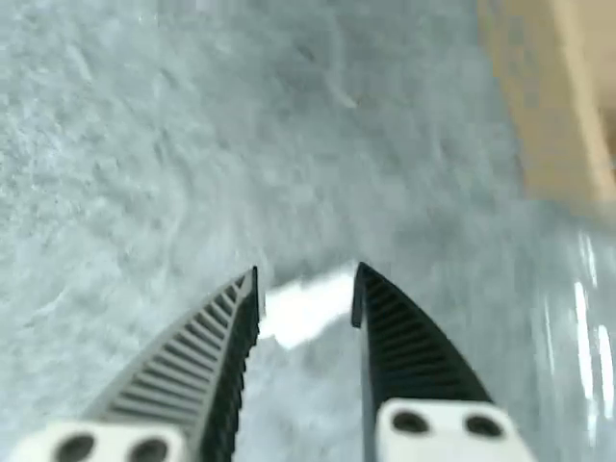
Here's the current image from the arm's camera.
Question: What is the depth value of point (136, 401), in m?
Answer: 0.083 meters.

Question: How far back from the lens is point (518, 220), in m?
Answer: 0.175 meters.

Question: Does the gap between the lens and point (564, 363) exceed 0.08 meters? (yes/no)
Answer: Yes.

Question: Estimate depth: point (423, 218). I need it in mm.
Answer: 177 millimeters.

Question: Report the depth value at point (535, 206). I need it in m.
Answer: 0.174 meters.

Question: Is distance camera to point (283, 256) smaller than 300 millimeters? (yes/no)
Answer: Yes.

